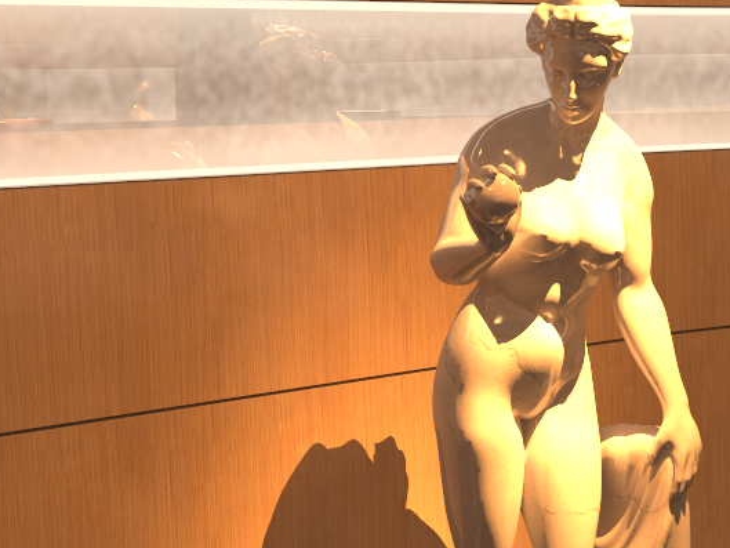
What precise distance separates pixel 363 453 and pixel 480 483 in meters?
0.59

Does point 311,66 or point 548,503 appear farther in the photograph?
point 311,66

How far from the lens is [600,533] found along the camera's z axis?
268 centimetres

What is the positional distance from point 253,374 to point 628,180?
98cm

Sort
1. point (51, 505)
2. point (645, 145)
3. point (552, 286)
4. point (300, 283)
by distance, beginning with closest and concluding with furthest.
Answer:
point (552, 286), point (51, 505), point (300, 283), point (645, 145)

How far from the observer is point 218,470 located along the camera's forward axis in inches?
113

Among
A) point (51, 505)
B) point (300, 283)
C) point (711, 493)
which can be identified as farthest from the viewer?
point (711, 493)

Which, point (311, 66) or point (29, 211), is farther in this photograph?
point (311, 66)

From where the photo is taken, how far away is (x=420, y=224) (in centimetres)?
304

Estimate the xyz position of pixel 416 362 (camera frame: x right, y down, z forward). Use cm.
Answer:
(13, 22, 308)

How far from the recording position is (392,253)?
119 inches

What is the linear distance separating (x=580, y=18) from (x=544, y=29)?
8 centimetres

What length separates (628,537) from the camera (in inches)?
103

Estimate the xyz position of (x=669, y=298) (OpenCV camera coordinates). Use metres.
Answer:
(0.86, 0.07, 3.45)

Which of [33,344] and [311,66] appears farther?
[311,66]

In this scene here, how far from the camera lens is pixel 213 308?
2808mm

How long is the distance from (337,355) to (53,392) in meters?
0.68

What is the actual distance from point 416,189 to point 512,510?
86 cm

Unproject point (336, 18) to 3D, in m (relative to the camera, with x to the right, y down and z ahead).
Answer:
(-0.07, -0.61, 2.87)

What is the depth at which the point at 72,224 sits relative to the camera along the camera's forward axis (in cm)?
263

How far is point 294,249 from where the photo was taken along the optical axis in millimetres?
2886

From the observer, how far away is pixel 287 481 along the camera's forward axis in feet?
9.68

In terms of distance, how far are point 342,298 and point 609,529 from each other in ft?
2.67
